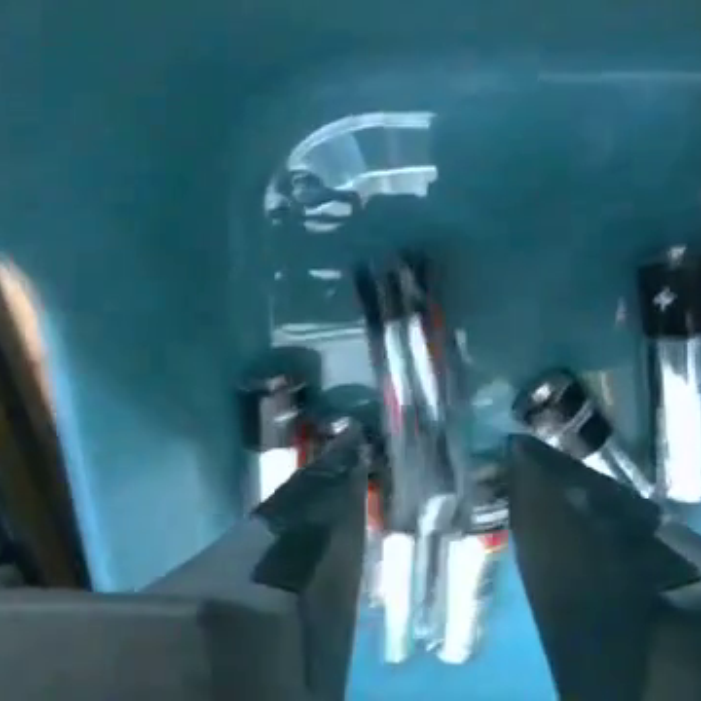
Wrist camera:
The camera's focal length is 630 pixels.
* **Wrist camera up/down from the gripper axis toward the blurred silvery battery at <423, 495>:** Down.
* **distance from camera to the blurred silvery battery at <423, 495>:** 13 centimeters.
